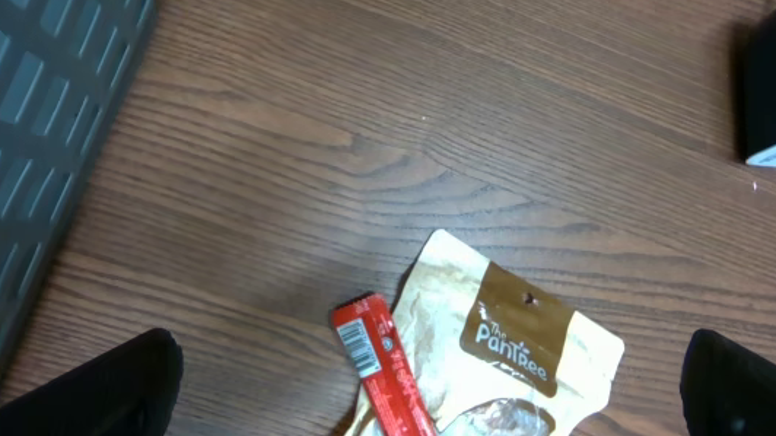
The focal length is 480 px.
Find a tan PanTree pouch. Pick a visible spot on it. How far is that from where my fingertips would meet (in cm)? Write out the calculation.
Where the fingertips would meet: at (418, 357), depth ~ 9.5 cm
Tan PanTree pouch: at (514, 360), depth ~ 29.2 cm
Ahead = object depth - fingertip depth = 29.2 - 9.5 = 19.7 cm
Right of the fingertips ~ 5.7 cm
Down from the fingertips ~ 7.2 cm
Straight-line distance = sqrt(ahead**2 + right**2 + down**2) = sqrt(19.7**2 + 5.7**2 + 7.2**2) = 21.7 cm
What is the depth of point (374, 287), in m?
0.30
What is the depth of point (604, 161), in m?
0.35
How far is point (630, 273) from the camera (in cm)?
34.3
